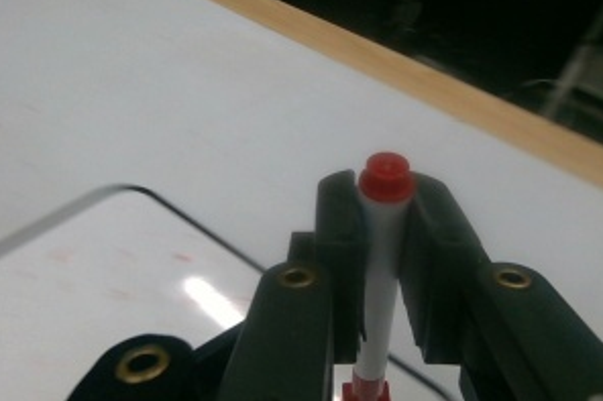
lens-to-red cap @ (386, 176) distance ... 89 mm.
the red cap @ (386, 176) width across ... 11 mm.
